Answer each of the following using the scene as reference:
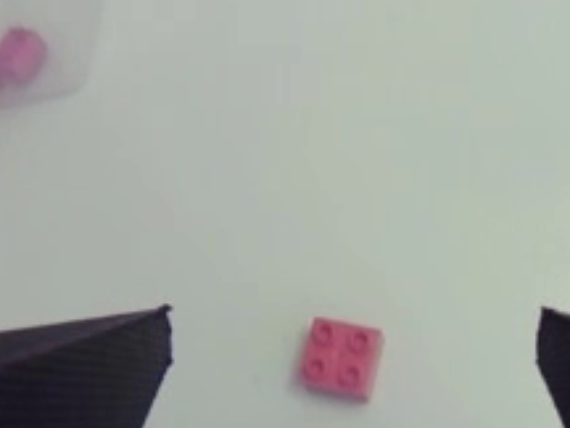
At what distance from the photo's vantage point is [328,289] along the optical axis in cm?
29.7

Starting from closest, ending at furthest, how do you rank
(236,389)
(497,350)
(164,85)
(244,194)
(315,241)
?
(497,350), (236,389), (315,241), (244,194), (164,85)

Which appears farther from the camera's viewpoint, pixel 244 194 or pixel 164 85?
pixel 164 85

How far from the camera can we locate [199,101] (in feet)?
1.19

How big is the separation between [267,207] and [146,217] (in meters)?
0.07

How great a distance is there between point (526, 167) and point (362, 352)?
131 millimetres

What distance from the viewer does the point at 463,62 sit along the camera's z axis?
33.2 centimetres

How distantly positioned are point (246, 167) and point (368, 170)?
68mm

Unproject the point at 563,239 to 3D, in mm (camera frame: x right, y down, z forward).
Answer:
(138, 14, 277)

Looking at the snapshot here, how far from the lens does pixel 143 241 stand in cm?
33.3

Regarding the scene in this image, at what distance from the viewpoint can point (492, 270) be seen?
11.03 inches

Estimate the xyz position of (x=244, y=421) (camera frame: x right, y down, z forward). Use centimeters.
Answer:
(-2.2, 10.1, 28.1)

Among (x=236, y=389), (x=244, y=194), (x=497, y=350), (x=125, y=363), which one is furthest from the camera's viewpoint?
(x=244, y=194)

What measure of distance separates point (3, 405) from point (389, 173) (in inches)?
10.67

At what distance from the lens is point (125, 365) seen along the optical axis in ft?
0.30

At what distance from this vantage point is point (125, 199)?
0.35 m

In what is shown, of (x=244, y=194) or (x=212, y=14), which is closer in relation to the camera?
(x=244, y=194)

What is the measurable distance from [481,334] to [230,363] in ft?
0.40

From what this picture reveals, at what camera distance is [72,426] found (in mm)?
75

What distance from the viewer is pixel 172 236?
13.01 inches

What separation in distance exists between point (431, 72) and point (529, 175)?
0.09 metres

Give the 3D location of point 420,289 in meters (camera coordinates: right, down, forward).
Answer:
(0.065, 0.037, 0.286)
